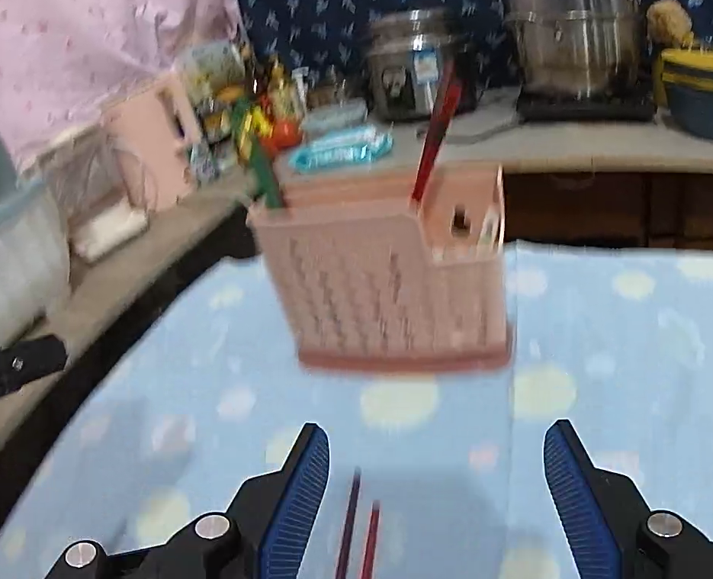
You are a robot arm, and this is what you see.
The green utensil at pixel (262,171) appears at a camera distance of 15 in.
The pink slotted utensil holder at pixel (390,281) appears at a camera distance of 13 in.
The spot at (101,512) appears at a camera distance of 12 in.
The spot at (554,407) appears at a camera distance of 12 in.
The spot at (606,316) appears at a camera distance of 15 in.
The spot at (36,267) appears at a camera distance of 21 in.
